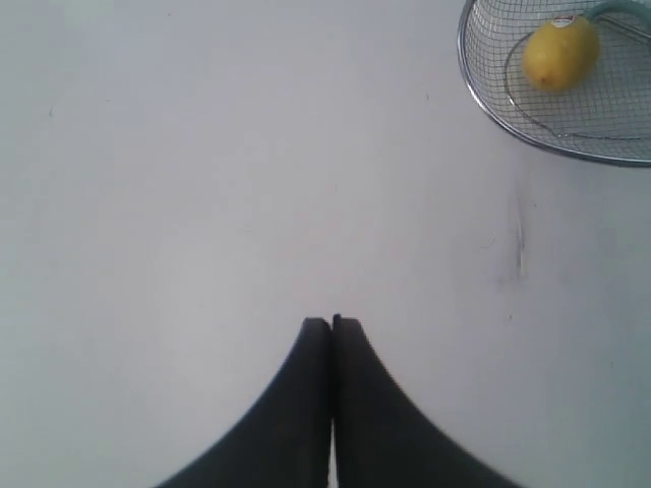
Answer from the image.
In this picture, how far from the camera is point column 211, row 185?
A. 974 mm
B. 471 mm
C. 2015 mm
B. 471 mm
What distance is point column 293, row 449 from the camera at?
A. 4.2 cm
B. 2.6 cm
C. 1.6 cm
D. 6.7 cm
D. 6.7 cm
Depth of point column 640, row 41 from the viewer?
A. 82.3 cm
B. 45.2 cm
B. 45.2 cm
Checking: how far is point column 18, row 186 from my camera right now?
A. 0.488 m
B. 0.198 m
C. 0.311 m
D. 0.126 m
A. 0.488 m
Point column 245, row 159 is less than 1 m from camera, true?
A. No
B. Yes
B. Yes
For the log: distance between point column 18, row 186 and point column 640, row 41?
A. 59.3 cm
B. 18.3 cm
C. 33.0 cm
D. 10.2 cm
A. 59.3 cm
